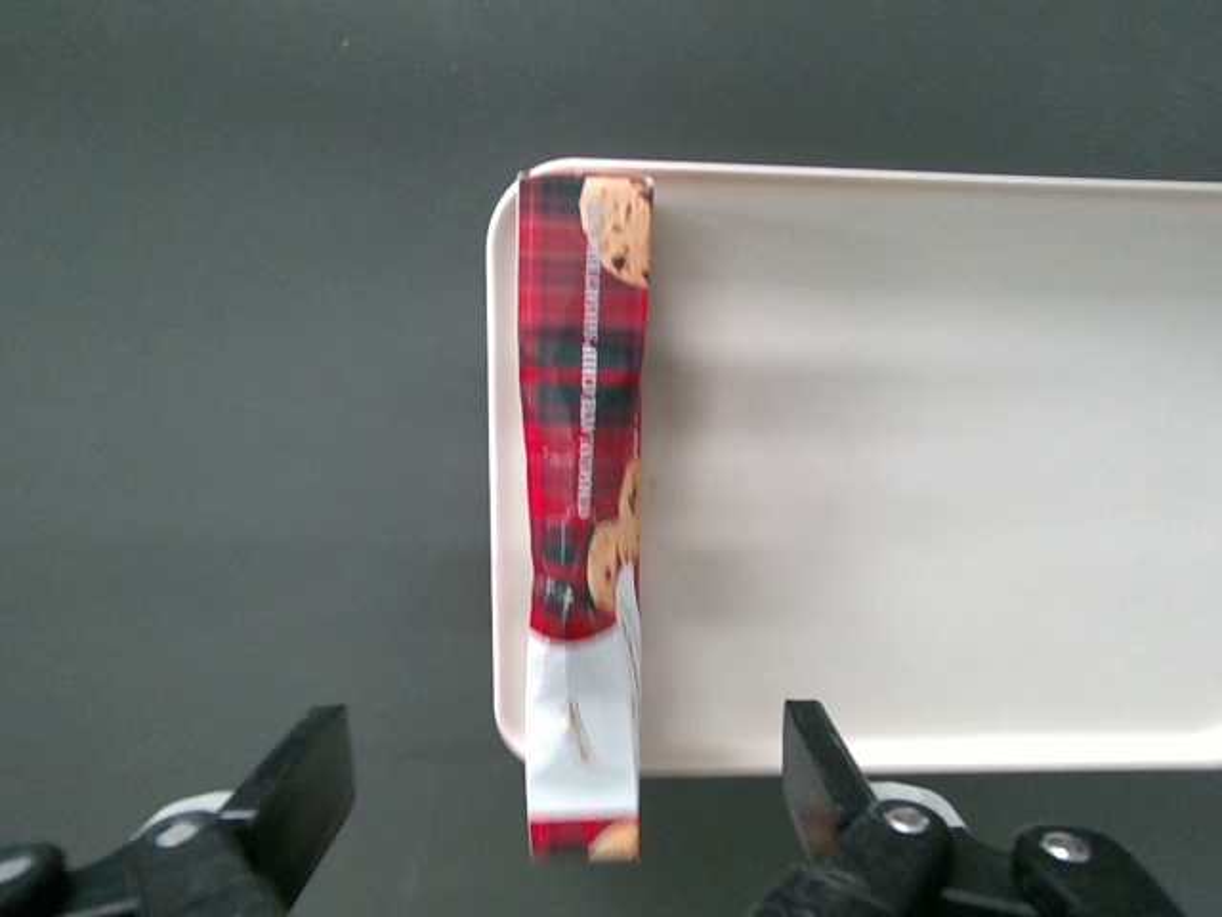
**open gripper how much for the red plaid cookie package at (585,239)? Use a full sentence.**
Edge to edge, the red plaid cookie package at (585,239) spans 38 mm.

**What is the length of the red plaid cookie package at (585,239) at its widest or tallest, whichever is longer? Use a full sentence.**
Judging from the image, the red plaid cookie package at (585,239) is about 245 mm long.

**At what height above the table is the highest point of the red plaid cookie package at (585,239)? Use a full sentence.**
Measured up from the table, the highest point of the red plaid cookie package at (585,239) is at 80 mm.

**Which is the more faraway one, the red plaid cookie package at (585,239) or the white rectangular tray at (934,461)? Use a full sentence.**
Of the red plaid cookie package at (585,239) and the white rectangular tray at (934,461), the one with the larger depth is the white rectangular tray.

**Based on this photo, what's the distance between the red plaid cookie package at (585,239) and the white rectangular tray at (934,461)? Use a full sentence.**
The red plaid cookie package at (585,239) and the white rectangular tray at (934,461) are 192 mm apart.

